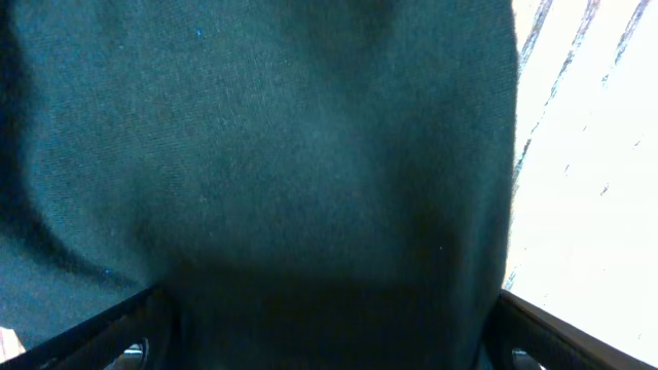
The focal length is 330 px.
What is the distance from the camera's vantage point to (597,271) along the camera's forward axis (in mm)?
92

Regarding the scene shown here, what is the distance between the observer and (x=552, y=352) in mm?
66

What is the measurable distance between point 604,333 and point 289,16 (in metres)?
0.125

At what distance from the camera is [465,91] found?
0.265 feet

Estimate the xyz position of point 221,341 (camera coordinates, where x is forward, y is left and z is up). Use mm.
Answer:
(95, 30, -45)

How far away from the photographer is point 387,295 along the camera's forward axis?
0.089 metres

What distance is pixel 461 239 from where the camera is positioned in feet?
0.281

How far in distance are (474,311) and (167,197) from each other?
0.088m

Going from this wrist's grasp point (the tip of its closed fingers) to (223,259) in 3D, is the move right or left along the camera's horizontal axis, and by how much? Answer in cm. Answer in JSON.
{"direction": "left", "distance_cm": 2.7}

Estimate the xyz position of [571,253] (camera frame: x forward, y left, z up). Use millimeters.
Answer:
(92, -68, -19)

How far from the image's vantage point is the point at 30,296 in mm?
96

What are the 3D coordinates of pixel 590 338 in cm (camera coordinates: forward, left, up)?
(6.2, -5.0, -2.9)

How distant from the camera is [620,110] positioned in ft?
0.255

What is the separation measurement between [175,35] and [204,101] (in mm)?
17

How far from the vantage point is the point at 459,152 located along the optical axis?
8.2 cm

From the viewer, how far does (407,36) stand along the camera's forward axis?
77 mm

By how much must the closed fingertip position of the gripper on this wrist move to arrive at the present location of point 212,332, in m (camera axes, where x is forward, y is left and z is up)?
(0.000, 0.032, -0.008)

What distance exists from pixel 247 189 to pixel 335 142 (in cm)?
2.6

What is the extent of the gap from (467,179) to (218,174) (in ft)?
0.208

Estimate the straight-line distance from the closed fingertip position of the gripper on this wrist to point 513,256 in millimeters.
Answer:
56

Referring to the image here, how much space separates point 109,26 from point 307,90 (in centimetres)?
5.3
